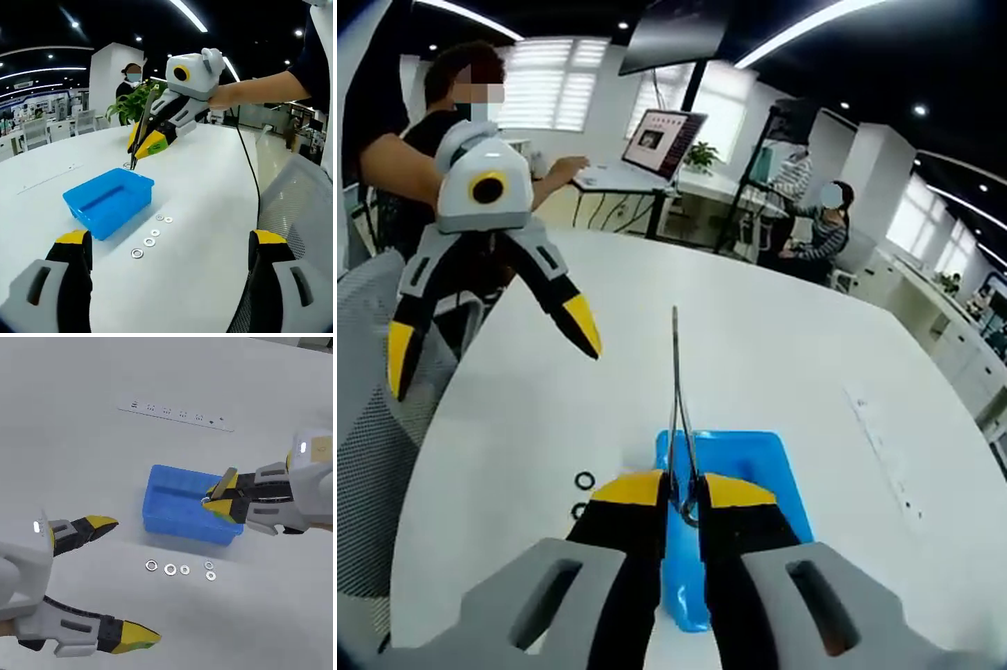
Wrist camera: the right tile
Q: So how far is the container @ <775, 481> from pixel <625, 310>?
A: 324 mm.
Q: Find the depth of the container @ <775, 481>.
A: 242 mm.
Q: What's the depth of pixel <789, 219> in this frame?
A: 2231 mm.
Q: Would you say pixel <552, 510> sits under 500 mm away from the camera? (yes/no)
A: Yes.
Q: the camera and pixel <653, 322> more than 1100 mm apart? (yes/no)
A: No.
